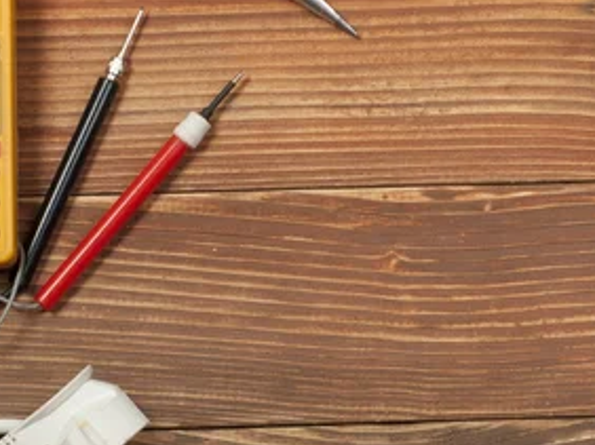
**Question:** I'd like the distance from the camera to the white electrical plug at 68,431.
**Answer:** 89 cm.

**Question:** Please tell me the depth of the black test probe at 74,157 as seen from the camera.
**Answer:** 93 cm.

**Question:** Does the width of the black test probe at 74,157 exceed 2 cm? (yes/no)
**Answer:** No.

